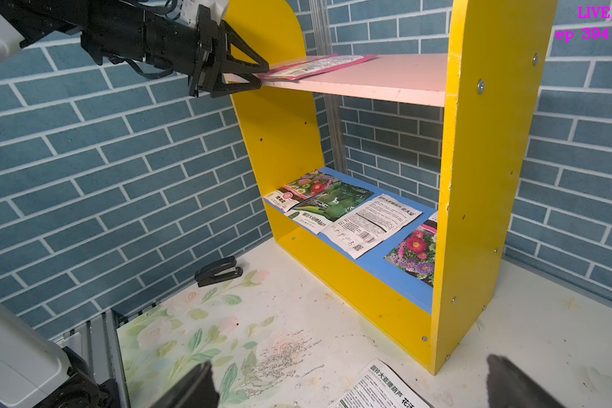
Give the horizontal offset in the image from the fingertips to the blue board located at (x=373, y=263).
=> 4.6 cm to the right
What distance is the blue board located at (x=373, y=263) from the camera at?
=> 46.2 cm
